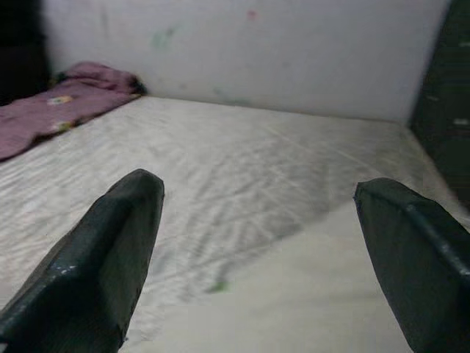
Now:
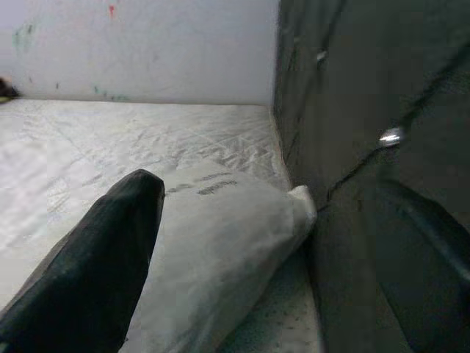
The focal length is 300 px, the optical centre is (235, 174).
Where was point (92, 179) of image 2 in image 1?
[243, 187]
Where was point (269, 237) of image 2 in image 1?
out of view
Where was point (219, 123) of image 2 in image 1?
[354, 139]
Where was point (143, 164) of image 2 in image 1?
[290, 177]
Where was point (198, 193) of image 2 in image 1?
hidden
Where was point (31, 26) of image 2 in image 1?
[172, 30]
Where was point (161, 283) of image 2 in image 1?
out of view
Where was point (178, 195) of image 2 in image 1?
hidden
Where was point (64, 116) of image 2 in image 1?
[193, 117]
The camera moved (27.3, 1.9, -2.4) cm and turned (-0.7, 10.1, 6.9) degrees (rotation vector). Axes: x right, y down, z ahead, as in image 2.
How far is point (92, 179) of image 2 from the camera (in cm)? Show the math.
Match in image 1: (243, 187)
Lens distortion: small
Without the rotation = (243, 187) rotated by (0.7, -10.1, -6.9) degrees = (191, 186)
Parallax in x = 191 - 92 = 99 px
Pixels from centre = 191 - 235 = -44 px
Depth = (focal length * move right - pixels from centre * move ahead) / parallax = (300 * 27.3 - (-44) * (-2.4)) / 99 = (8190 - 105.6) / 99 = 8084.4 / 99 = 81.7 cm
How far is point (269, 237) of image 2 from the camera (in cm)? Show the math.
Match in image 1: out of view, so can't triangulate
Depth ~ 45.3 cm
